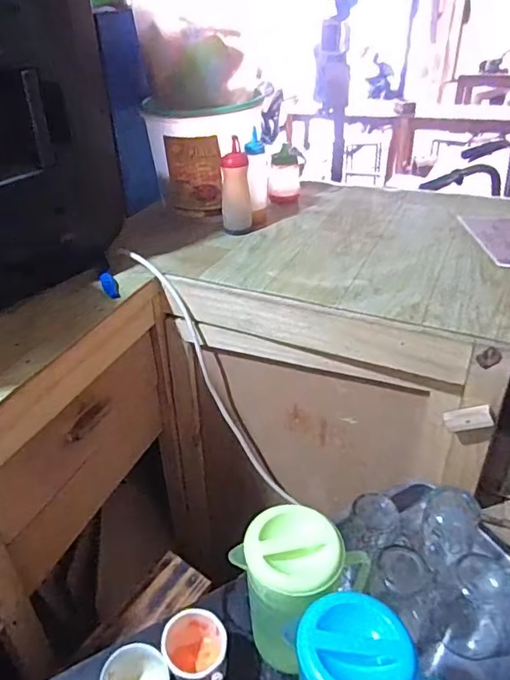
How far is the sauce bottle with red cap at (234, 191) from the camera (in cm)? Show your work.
Edge pixels: (232, 136), (240, 234)
True size ≈ 20.0 cm
Size in the image = √((240 - 232)² + (234 - 136)²) = 98 px
Focal length ≈ 530 px
Distance = focal length · true size / size in the image = 530 · 20.0 / 98 = 108.2 cm
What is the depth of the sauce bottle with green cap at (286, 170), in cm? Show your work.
Edge pixels: (285, 143), (283, 203)
True size ≈ 13.7 cm
Size in the image = √((285 - 283)² + (203 - 143)²) = 60 px
Distance = focal length · true size / size in the image = 530 · 13.7 / 60 = 121.0 cm
